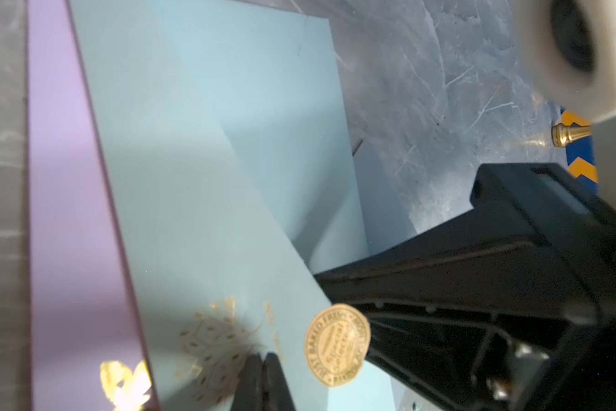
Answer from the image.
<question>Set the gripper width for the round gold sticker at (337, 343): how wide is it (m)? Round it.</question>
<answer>Roughly 0.02 metres.</answer>
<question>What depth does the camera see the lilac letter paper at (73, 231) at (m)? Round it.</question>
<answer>Roughly 0.08 metres.</answer>
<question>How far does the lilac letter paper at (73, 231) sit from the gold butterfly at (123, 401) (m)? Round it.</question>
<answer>Roughly 0.04 metres.</answer>
